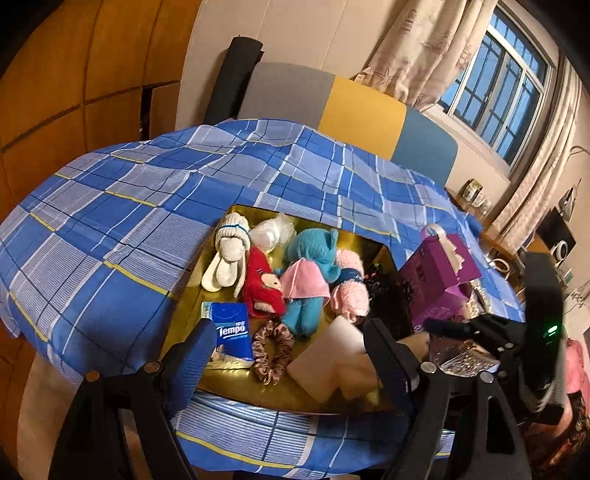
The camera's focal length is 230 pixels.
Q1. Now determine: point 229,150 or point 359,391, which is farther from the camera?
A1. point 229,150

Q2. the camera and point 295,273 more than 10 centimetres apart? (Y/N)
A2. Y

Q3. If you measured from the camera, would point 337,192 or point 296,228 be closer?
A3. point 296,228

Q4. Can you estimate how far point 229,150 is from point 296,228, in cm?
A4. approx. 40.7 centimetres

Q5. please estimate depth for point 323,199
Give it in cm.
A5. approx. 52.5 centimetres

